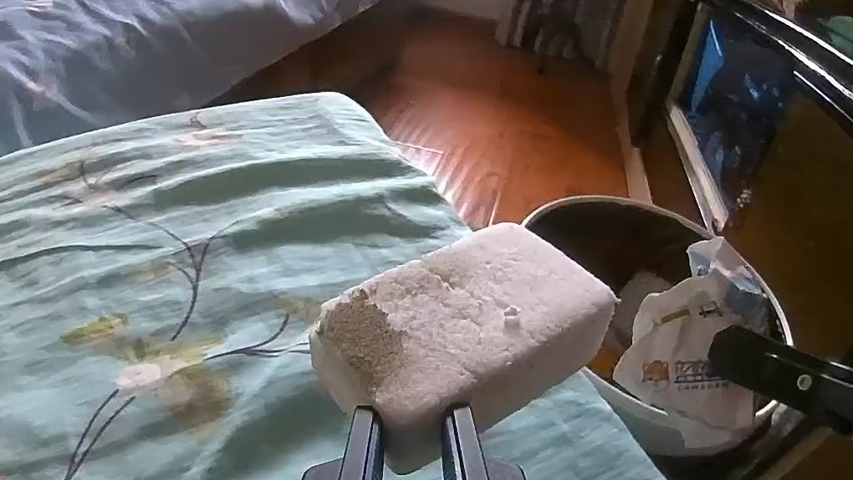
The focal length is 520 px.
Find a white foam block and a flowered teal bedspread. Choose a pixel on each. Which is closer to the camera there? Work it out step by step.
White foam block: at (490, 318), depth ≈ 13.5 cm
Flowered teal bedspread: at (39, 364), depth ≈ 18.0 cm
Compare the depths: 13.5 < 18.0
Closer to the camera: white foam block
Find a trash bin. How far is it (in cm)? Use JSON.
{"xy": [615, 239], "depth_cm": 36.8}
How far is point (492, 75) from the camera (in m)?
1.851
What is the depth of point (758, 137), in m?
0.606
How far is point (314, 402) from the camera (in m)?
0.187
